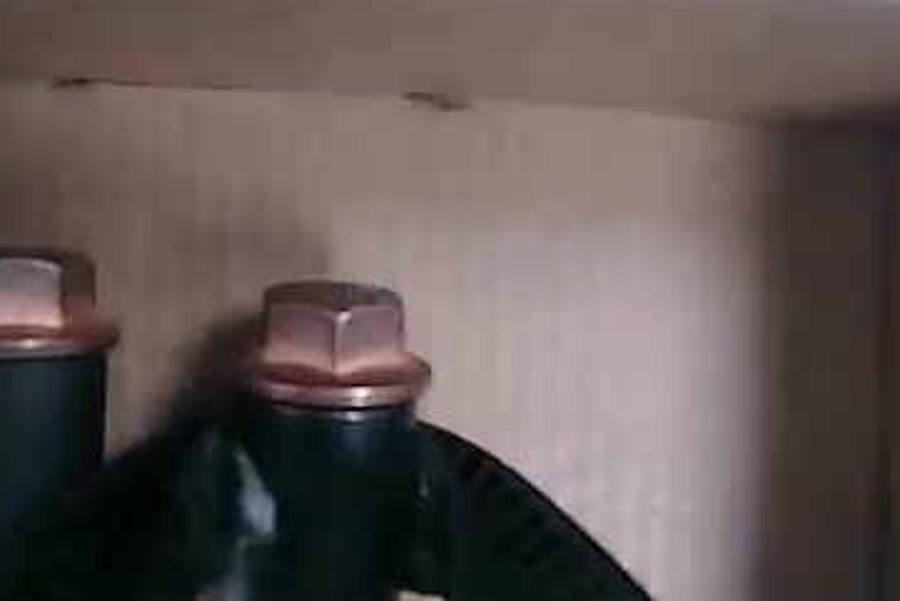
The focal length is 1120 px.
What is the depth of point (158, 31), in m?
0.106
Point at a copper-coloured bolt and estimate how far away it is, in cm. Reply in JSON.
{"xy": [335, 352], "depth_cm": 11.0}
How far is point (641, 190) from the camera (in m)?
0.136
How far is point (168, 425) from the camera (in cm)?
13.4
